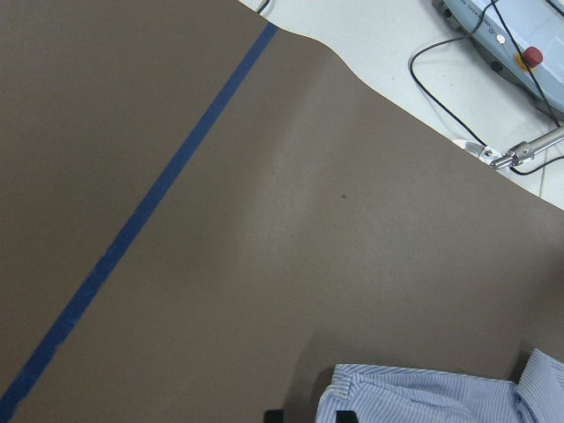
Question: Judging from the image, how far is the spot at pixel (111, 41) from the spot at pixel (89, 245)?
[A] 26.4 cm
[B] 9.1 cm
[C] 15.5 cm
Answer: [C]

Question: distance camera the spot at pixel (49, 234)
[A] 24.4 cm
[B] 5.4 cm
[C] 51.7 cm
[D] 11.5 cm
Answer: [A]

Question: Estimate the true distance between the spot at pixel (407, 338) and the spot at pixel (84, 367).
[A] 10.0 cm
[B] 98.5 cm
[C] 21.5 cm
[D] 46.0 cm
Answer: [C]

